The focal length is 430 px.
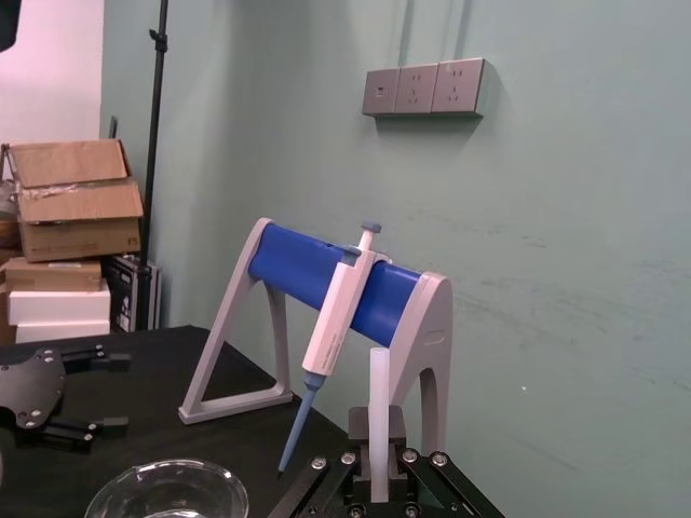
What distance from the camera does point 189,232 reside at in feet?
5.098

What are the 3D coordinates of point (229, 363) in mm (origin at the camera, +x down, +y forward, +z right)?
(169, 739, -210)

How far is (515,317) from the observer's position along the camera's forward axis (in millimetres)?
699

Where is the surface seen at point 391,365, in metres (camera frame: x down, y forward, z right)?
(0.082, 0.349, 0.034)

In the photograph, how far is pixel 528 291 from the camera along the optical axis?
68.3 centimetres

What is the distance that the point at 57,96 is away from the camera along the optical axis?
2180 millimetres

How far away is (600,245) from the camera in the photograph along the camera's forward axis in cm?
60.9

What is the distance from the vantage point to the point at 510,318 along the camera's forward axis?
0.706 meters

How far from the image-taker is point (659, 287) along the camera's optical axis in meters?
0.561

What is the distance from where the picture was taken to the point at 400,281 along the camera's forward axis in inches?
14.81

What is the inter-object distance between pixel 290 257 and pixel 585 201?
44.3 centimetres

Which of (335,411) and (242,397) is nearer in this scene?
(242,397)

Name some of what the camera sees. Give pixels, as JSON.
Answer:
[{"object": "rod", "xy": [379, 403]}]

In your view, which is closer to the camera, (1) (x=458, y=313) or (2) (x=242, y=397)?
(2) (x=242, y=397)

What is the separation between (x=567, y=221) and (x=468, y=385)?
1.082ft

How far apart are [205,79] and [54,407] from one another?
1354 millimetres

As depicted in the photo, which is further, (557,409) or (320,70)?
(320,70)

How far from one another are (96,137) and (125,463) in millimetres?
2408
